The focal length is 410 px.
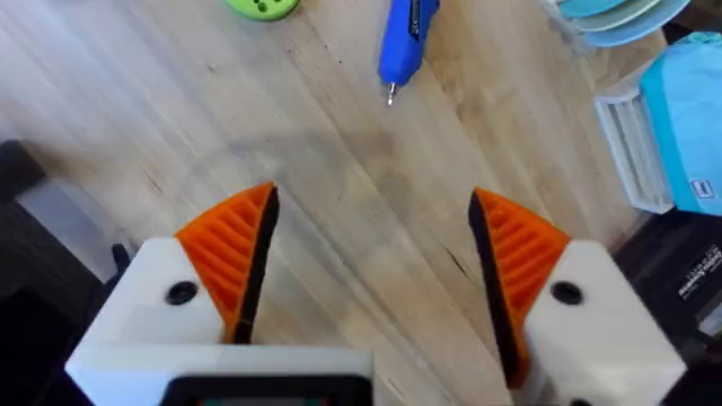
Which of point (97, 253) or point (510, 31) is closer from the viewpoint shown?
point (97, 253)

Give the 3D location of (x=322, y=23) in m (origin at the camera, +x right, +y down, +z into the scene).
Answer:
(-0.048, -0.194, 0.459)

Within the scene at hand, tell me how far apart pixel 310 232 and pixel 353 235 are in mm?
54

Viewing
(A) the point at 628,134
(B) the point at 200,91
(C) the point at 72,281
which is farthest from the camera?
(C) the point at 72,281

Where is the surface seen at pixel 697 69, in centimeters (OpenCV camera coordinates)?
(37.4, -14.4, 46.4)

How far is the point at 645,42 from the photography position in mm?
568

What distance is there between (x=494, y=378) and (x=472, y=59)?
0.46 meters

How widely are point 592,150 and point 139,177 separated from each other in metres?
0.58

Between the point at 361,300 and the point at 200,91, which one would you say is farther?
the point at 361,300

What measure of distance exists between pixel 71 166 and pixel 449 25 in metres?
0.45

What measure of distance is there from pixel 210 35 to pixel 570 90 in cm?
45.4

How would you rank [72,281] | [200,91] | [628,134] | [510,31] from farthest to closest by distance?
[72,281]
[628,134]
[510,31]
[200,91]

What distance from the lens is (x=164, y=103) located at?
436mm

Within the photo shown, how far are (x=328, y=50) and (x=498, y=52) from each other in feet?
0.70

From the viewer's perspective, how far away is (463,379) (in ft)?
1.98

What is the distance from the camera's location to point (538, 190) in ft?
1.88

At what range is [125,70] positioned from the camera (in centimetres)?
42.2

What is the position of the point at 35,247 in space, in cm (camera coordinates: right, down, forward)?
(-94.8, 14.4, 118.6)

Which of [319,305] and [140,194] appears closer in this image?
[140,194]

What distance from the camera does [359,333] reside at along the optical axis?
546mm

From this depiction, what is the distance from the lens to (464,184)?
21.30 inches

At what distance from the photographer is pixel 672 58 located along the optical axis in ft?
1.57

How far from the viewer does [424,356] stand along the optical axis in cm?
57.9
